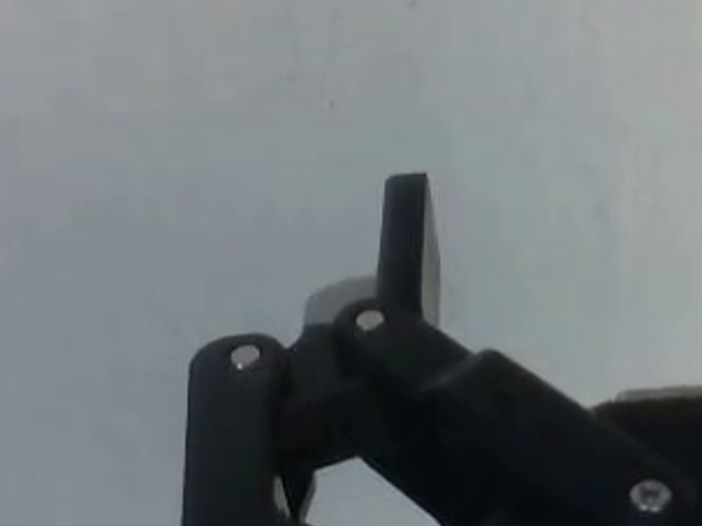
[request] How far does pixel (144, 133) lie from the point of view of this shot?
[reply] I'd say 54.0 cm.
[request] Please estimate how far pixel (144, 133) lies from pixel (272, 172).
[reply] Straight line: 4.8 cm.
[request] How much distance separates the camera from pixel (311, 42)?
[reply] It's about 50.7 cm away.
[request] Estimate depth: pixel (272, 172).
[reply] Roughly 54.1 cm from the viewpoint.
[request] depth from camera for pixel (598, 22)
[reply] Its depth is about 48.7 cm.
